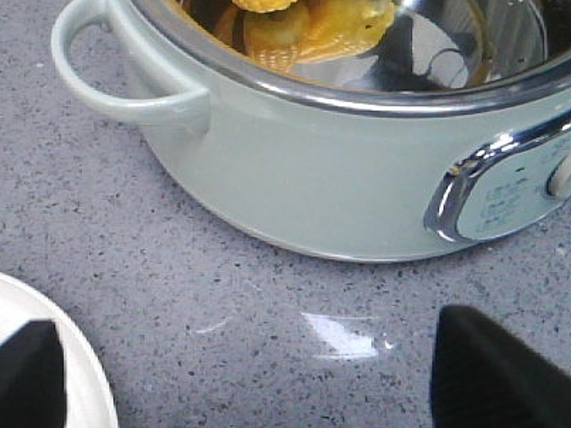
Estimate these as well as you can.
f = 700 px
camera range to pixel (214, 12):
36 centimetres
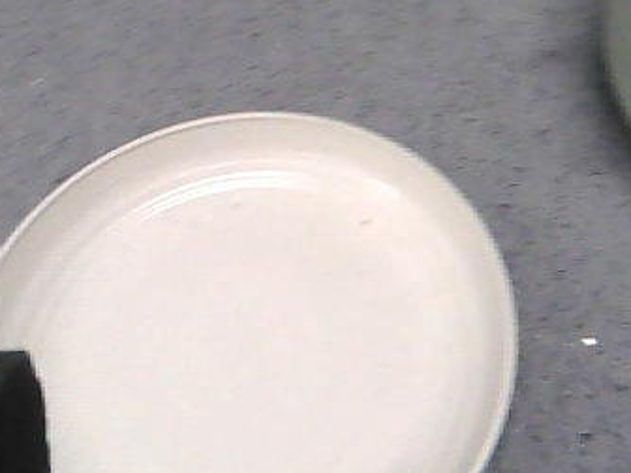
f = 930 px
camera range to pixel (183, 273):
37 centimetres
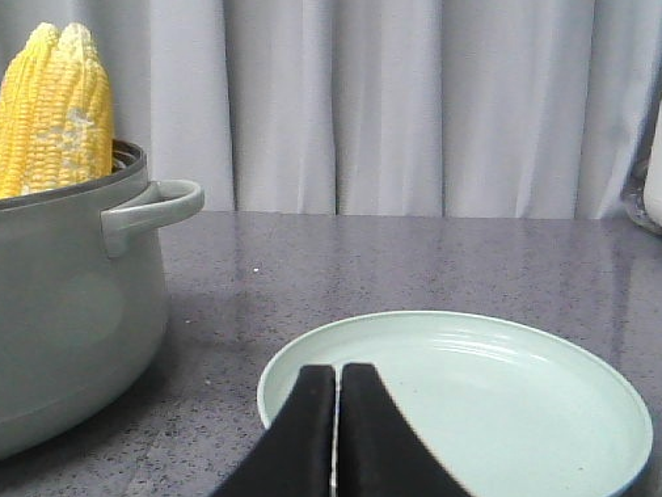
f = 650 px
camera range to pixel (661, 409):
38 centimetres
